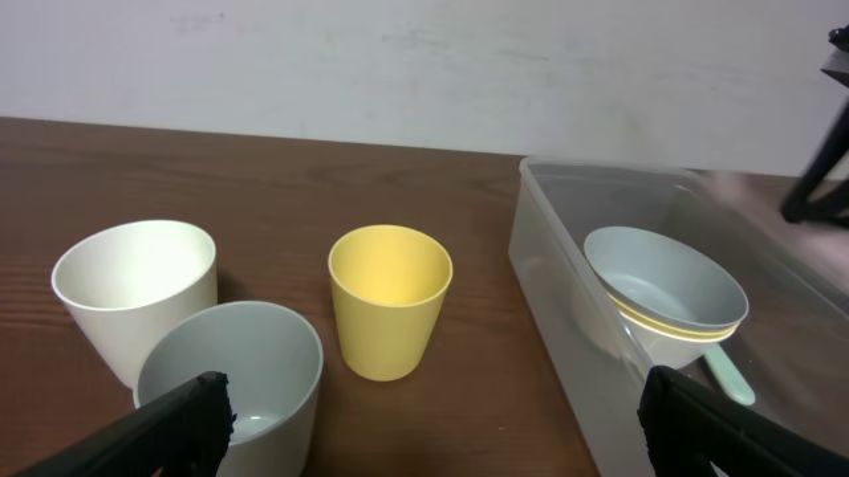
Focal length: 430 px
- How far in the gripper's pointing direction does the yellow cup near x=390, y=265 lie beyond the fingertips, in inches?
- About 7.6 in along the axis.
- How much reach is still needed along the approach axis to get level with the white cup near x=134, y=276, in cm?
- Something like 15.7 cm.
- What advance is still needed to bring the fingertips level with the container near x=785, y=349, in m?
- 0.173 m in the pointing direction.
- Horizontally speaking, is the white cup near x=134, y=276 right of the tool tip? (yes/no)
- no
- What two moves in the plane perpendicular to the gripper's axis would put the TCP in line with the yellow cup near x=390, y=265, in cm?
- The gripper should go 2.6 cm left and 7.7 cm down.
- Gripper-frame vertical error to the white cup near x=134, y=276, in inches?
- The TCP, moving up or down in the gripper's own frame to center on the white cup near x=134, y=276, needs to go 2.6 in down.
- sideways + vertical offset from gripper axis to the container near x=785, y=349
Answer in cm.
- The sideways and vertical offset from the gripper's axis to the container near x=785, y=349 is 26.1 cm right and 13.5 cm down.
